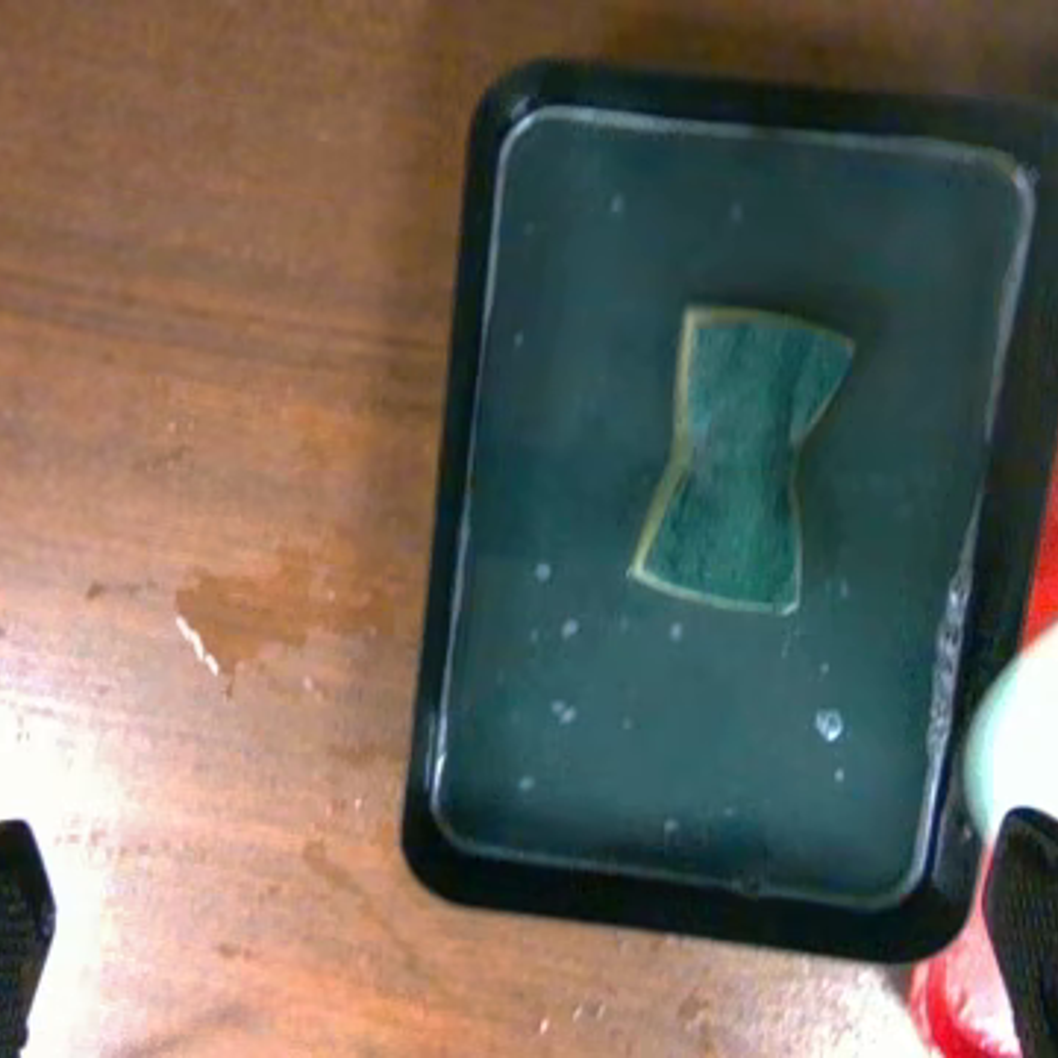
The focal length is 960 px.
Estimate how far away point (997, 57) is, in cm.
31.4
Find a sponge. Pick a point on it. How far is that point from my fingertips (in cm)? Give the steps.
Where the fingertips would meet: at (518, 868), depth ≈ 9.5 cm
Sponge: at (745, 456), depth ≈ 32.6 cm
Ahead = object depth - fingertip depth = 32.6 - 9.5 = 23.1 cm
Right of the fingertips ≈ 7.5 cm
Down from the fingertips ≈ -5.9 cm
Distance = √(ahead² + right² + down²) = √(23.1² + 7.5² + (-5.9)²) = 25.0 cm
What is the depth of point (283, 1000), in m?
0.370
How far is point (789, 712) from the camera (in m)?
0.335
